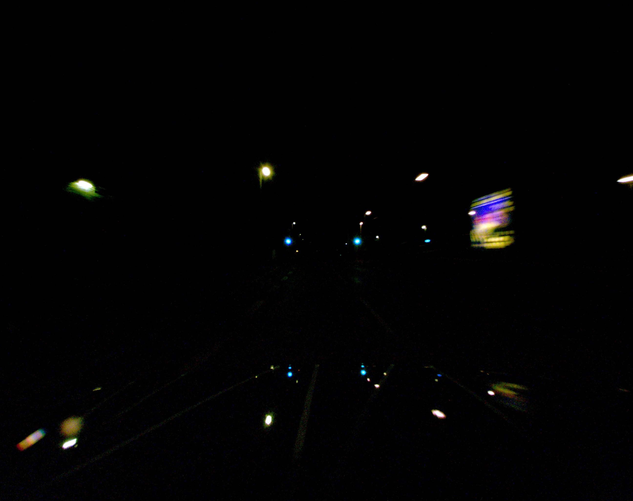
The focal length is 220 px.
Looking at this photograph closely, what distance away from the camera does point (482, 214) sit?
6.51m

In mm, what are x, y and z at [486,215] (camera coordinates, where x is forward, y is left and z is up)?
(6441, -4875, 1079)

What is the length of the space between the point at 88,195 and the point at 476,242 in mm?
24176

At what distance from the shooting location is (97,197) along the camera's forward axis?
1706 cm

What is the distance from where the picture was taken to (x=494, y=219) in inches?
240

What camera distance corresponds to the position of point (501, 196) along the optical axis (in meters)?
5.90

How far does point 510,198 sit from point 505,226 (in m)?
0.70

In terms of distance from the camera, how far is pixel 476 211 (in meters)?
6.83

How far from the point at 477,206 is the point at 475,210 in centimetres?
13

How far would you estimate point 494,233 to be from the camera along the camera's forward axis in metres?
6.11

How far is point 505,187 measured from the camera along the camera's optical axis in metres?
5.70

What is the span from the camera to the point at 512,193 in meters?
5.55

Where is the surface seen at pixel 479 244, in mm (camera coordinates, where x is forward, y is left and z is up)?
(6673, -4867, 268)

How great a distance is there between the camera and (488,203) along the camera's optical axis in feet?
20.7

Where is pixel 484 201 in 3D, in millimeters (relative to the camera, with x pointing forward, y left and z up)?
(6476, -4848, 1501)
